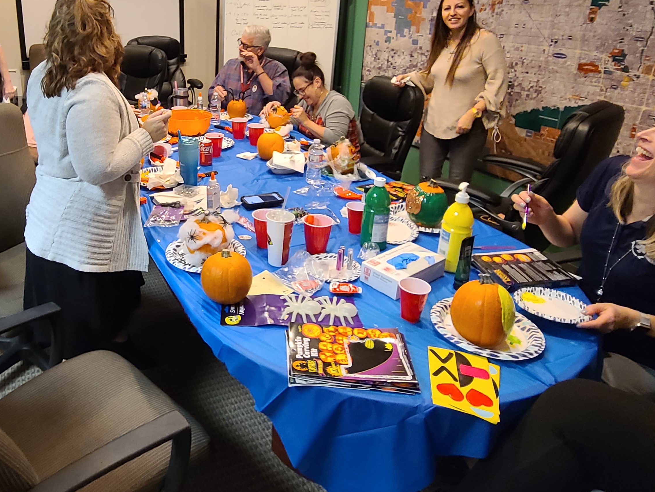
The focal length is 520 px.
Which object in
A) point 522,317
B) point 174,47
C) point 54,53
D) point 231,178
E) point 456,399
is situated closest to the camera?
point 456,399

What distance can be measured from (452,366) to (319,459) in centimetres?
33

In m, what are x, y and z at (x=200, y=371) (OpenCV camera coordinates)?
(-0.52, 0.51, 2.12)

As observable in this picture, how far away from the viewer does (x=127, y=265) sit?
1.70m

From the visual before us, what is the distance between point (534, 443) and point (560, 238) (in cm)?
89

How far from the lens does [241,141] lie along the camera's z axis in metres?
2.70

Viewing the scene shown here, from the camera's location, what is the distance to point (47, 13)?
4.66 metres

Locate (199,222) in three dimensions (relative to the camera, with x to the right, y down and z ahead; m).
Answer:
(-0.35, -0.06, 1.43)

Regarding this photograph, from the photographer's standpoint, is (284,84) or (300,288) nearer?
(300,288)

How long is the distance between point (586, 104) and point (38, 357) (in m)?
2.92

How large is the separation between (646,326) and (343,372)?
804 millimetres

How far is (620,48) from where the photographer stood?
267 cm

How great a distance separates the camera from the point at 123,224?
1.69 meters

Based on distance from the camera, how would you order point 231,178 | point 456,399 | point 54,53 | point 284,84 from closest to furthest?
point 456,399 → point 54,53 → point 231,178 → point 284,84

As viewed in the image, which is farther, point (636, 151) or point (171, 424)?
point (636, 151)

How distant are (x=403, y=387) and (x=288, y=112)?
8.17 feet

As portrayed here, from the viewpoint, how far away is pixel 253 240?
5.18 ft

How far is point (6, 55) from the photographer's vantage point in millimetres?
4542

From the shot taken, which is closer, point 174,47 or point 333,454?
point 333,454

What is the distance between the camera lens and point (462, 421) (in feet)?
3.30

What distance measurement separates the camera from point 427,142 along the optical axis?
345 cm

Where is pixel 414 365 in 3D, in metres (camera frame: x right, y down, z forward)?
(0.18, 0.25, 1.08)

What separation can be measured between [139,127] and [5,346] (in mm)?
1018
